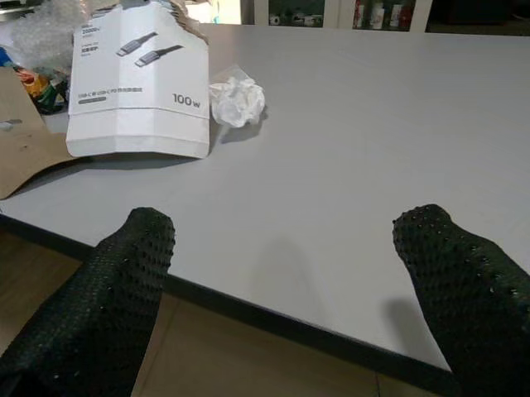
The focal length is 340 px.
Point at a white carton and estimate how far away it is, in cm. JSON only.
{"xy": [138, 88], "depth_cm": 22.6}
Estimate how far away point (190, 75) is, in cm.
24.2
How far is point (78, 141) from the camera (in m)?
0.220
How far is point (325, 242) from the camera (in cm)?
16.8
